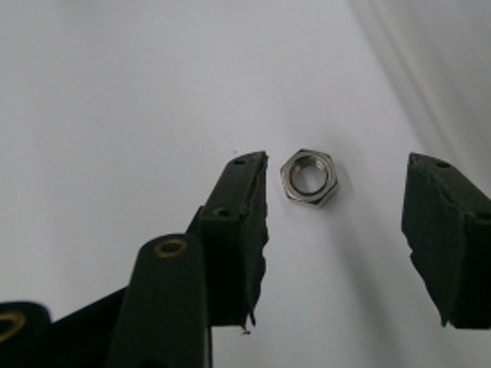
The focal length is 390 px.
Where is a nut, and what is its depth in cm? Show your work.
Position in the image: (307, 158)
Opposite edges: (282, 178), (336, 178)
Size in the image = 336 − 282 = 54 px
Real size ≈ 2.2 cm
Depth = focal length × real size ÷ size in the image = 390 × 2.2 ÷ 54 = 15.9 cm
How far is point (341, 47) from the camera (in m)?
0.179
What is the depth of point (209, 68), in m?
0.186
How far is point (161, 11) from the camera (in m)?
0.198
